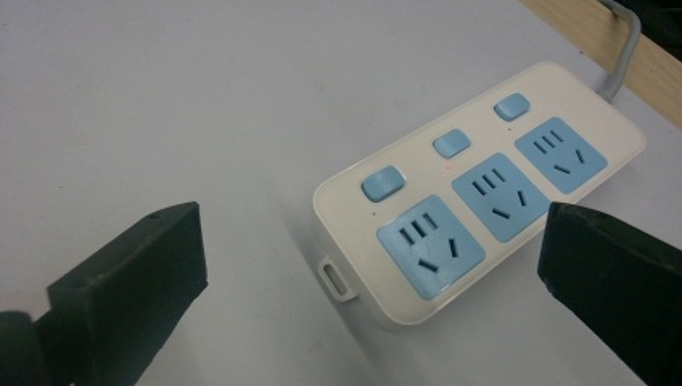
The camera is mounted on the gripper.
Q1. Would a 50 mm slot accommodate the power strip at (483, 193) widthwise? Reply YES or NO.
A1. NO

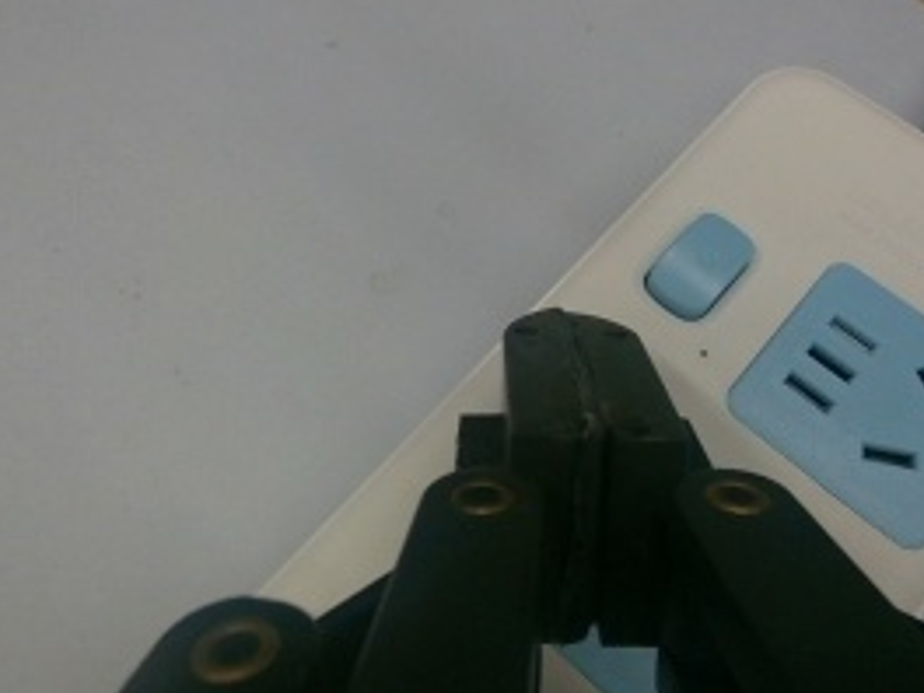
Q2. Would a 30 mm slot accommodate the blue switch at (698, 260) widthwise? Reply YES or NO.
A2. YES

